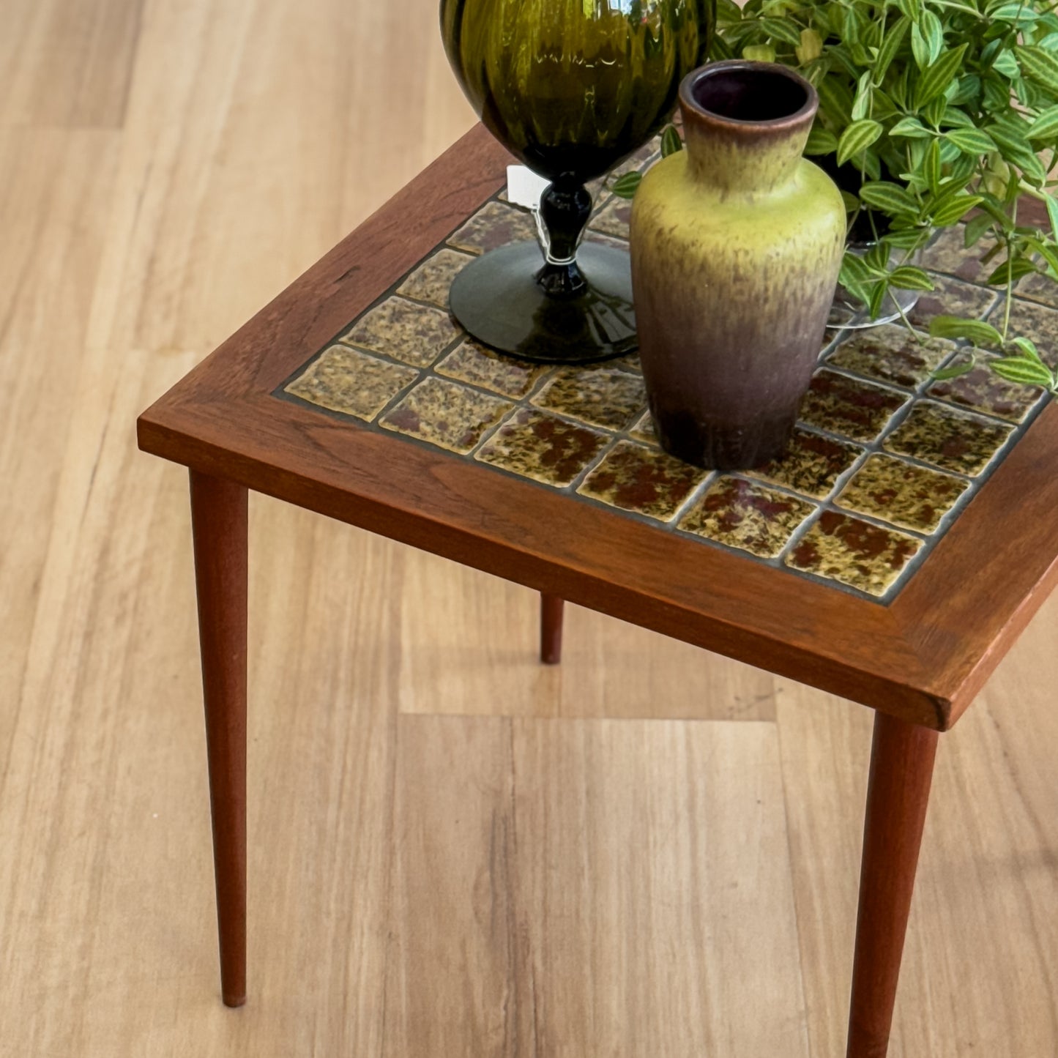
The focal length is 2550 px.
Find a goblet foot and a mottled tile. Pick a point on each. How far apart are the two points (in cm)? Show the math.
Goblet foot: at (542, 314), depth ~ 141.4 cm
Mottled tile: at (746, 516), depth ~ 129.0 cm
Gap in the image plane ~ 15.3 cm
Depth gap = 141.4 - 129.0 = 12.4 cm
Distance = sqrt(gap in the image plane**2 + depth gap**2) = sqrt(15.3**2 + 12.4**2) = 19.7 cm
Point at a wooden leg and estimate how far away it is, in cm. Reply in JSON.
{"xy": [225, 708], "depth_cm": 145.6}
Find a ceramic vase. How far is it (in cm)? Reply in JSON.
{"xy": [734, 266], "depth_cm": 121.9}
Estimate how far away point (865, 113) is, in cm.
128.6
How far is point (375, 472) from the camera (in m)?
1.308
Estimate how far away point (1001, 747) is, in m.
1.806
